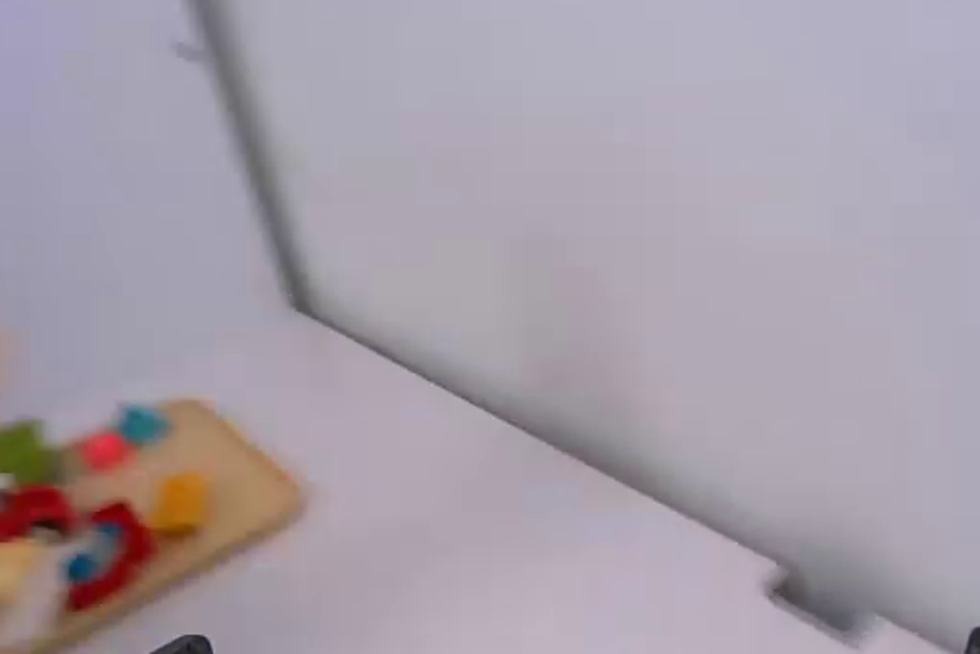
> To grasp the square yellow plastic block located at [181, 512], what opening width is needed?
1.5 in
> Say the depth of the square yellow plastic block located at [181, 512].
22.2 in
